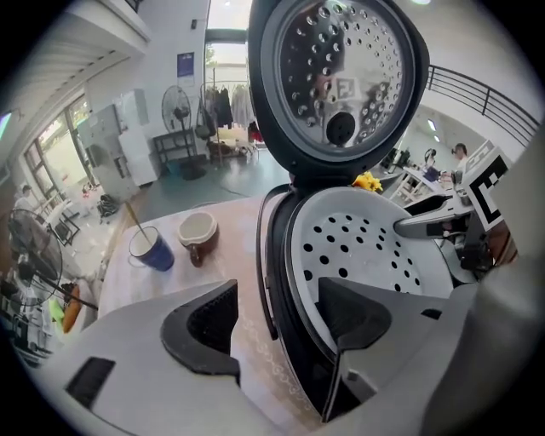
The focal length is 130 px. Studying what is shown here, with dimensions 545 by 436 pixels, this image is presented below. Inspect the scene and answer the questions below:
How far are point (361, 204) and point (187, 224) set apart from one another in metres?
0.336

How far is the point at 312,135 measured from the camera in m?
0.139

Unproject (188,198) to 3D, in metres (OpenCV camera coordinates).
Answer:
(-1.166, -0.243, 1.499)

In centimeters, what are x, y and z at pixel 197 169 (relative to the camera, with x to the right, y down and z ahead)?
(-142.4, -87.0, 203.3)

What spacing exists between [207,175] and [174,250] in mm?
2023

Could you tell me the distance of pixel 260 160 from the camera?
8.313ft

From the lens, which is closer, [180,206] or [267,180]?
[180,206]

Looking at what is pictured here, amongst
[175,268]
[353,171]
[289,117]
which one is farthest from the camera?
[175,268]

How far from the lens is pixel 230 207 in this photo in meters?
0.401

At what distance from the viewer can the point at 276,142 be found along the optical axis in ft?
0.425

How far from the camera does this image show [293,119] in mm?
117

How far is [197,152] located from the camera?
7.215 ft

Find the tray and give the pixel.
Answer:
[366, 248]

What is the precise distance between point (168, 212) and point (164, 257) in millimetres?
1518

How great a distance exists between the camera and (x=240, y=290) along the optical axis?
241 millimetres

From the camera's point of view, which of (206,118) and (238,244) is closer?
(238,244)

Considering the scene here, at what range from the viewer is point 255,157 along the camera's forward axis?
101.87 inches

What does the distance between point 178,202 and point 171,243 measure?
5.044 ft
